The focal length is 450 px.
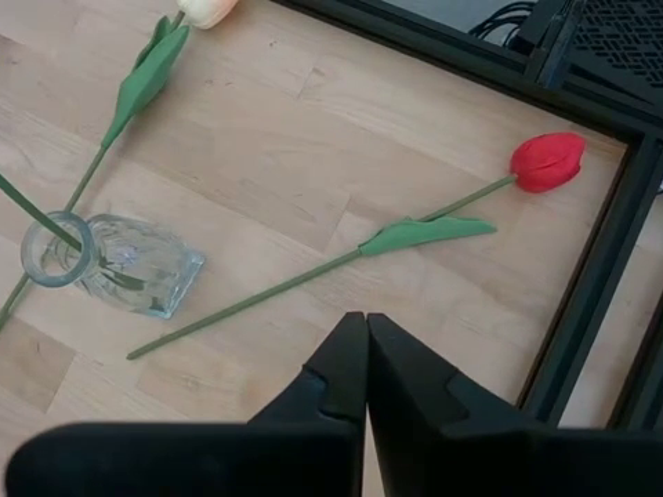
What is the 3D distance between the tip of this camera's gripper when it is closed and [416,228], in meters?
0.20

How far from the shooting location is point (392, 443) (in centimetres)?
7.9

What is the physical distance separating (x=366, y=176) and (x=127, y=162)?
0.594ft

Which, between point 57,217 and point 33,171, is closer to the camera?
point 57,217

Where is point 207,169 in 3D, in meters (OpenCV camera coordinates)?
(-0.092, -0.059, 0.331)

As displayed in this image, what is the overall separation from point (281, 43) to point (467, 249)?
0.681 ft

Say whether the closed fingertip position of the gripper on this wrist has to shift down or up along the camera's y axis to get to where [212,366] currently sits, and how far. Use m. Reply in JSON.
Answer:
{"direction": "down", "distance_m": 0.063}

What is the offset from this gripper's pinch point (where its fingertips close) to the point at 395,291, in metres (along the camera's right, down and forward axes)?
(0.035, 0.011, 0.199)

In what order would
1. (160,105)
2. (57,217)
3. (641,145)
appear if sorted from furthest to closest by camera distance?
(160,105)
(641,145)
(57,217)

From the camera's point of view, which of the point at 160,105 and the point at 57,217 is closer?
the point at 57,217

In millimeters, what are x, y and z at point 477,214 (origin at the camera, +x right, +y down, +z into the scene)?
(101, -23, 311)

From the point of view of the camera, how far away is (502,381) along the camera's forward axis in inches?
11.60

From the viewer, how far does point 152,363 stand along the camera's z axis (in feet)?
1.03

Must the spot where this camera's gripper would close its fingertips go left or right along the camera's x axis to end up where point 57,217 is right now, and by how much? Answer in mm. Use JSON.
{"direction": "left", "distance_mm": 146}

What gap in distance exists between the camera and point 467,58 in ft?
1.03

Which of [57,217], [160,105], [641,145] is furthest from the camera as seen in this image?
[160,105]

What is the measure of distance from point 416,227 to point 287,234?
0.295 ft

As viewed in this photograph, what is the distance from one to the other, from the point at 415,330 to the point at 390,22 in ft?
0.72

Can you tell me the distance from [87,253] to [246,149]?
14.2cm

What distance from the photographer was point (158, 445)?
34 millimetres

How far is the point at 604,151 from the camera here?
12.16 inches

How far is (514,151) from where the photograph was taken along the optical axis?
12.35 inches

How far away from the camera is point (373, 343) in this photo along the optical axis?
87mm

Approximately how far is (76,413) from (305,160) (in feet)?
0.80

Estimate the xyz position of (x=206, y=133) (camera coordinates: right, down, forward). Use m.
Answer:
(-0.094, -0.087, 0.335)

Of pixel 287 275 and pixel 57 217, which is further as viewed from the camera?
pixel 287 275

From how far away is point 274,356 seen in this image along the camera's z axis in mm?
308
